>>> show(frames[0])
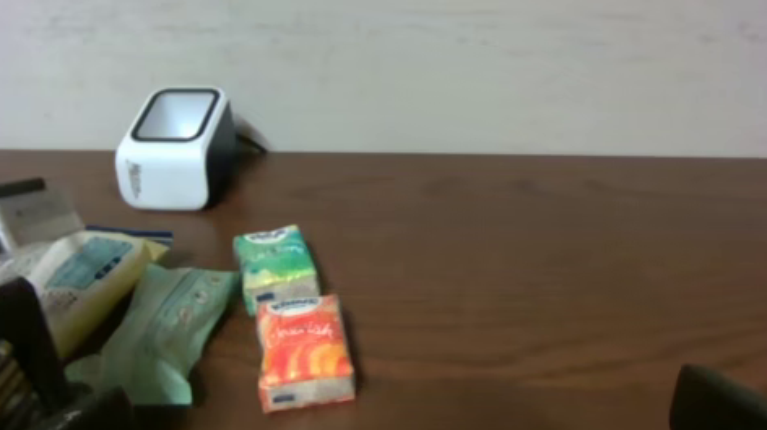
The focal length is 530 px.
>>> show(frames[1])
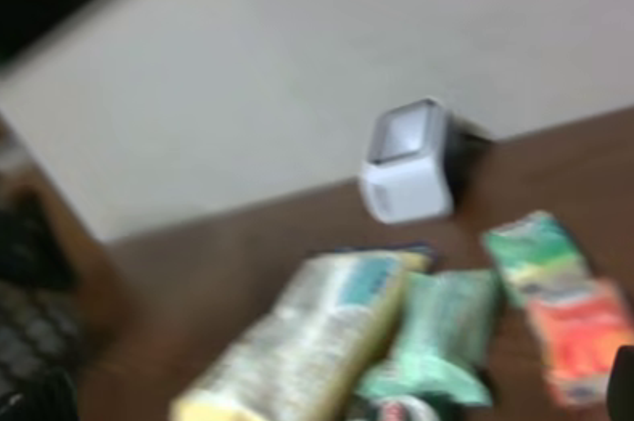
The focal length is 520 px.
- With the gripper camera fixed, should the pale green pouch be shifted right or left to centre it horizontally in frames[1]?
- left
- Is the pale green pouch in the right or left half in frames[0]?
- left
